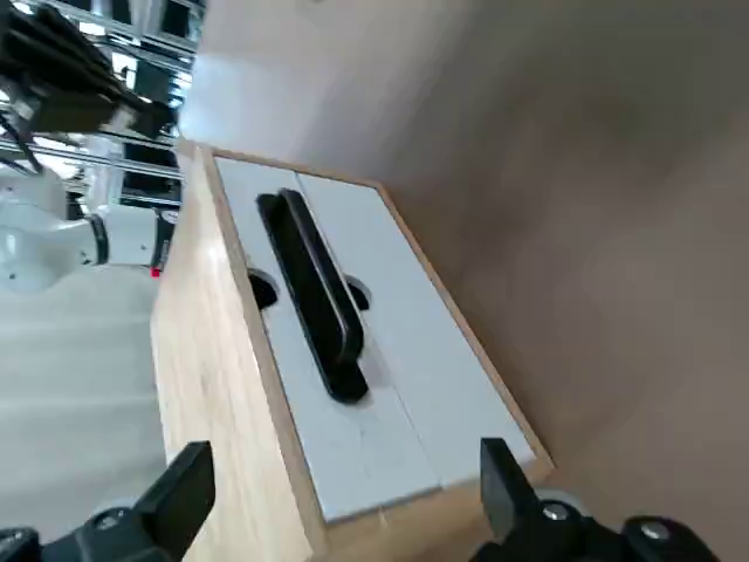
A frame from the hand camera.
Question: Which direction along the image's vertical axis must the gripper shift to point at the dark handle located at [325, 310]?
Answer: up

Question: With 11 centimeters more along my pointing direction, would I still be short of the dark handle located at [325, 310]?
Answer: yes

